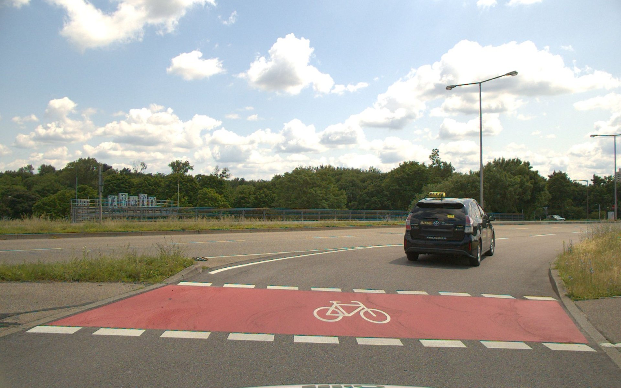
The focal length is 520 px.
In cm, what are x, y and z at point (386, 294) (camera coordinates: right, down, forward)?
(115, 158, 840)

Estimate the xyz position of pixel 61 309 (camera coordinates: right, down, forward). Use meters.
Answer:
(-3.13, 1.40, 6.45)

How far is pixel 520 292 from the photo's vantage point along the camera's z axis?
29.6ft

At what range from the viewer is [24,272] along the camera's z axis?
26.7 feet

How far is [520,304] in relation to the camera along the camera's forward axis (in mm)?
7975

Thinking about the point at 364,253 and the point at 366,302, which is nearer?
the point at 366,302

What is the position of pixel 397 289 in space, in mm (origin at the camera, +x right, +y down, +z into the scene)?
(1387, 1588, 8828)

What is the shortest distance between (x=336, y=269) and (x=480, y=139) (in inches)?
1226

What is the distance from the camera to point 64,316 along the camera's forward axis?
6.26 meters

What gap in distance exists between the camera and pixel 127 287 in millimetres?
8003

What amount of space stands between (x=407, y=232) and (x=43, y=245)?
993 cm

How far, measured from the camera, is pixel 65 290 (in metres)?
7.54

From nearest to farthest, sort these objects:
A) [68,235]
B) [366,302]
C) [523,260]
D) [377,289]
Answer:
1. [366,302]
2. [377,289]
3. [523,260]
4. [68,235]

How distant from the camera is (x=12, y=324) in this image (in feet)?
18.9

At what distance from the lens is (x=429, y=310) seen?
730 centimetres

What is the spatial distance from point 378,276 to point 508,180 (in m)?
74.0

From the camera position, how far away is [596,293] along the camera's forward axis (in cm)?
869

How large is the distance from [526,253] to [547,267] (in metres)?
3.17

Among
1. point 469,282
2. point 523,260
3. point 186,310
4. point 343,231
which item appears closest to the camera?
point 186,310

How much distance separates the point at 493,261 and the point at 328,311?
803cm

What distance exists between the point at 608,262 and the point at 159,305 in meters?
9.11

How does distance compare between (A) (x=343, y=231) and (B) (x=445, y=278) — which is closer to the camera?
(B) (x=445, y=278)

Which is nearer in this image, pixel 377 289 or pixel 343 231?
pixel 377 289
